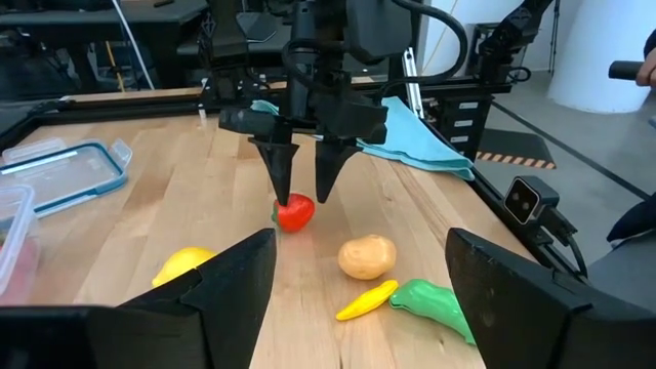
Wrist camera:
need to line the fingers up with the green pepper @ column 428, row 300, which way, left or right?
Right, as far as I can tell.

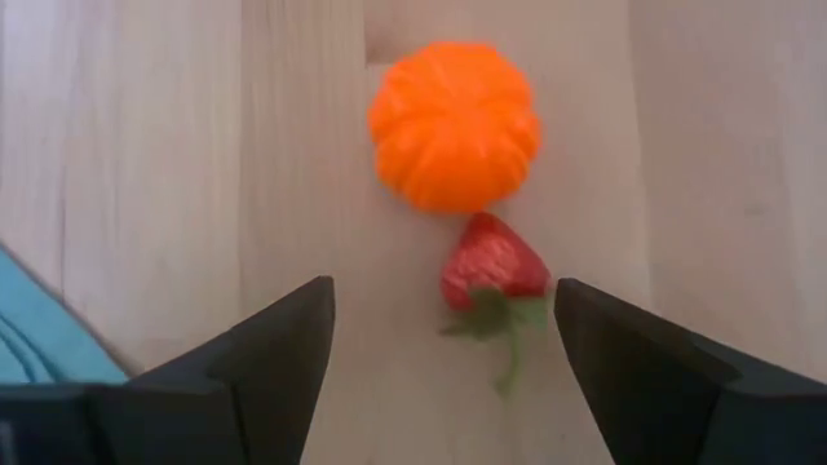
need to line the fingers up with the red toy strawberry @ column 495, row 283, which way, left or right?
Right, as far as I can tell.

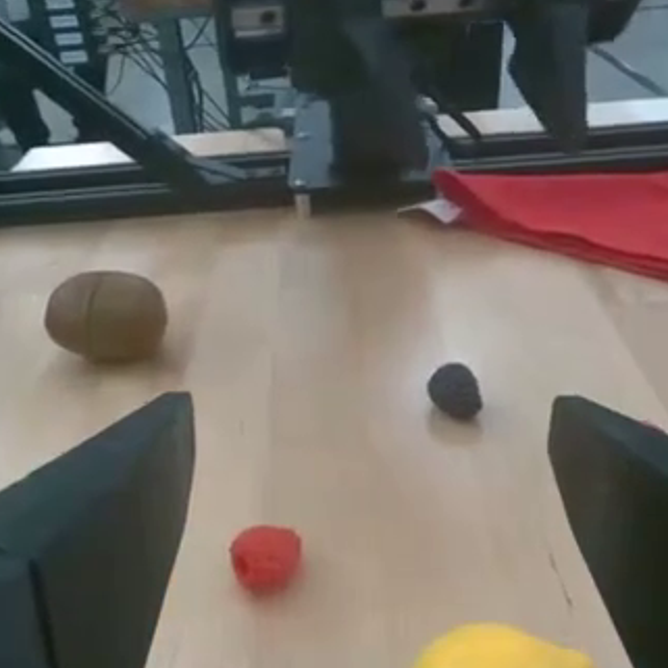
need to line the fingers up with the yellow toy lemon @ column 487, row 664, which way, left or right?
Right, as far as I can tell.

